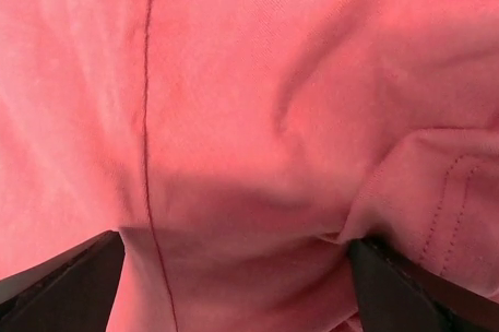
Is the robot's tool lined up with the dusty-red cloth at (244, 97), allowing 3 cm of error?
no
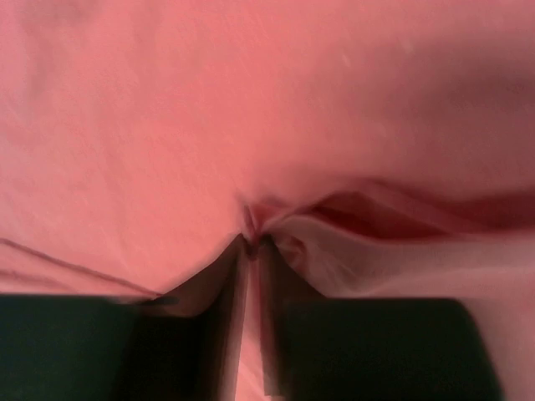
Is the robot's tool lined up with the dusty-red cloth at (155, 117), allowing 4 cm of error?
no
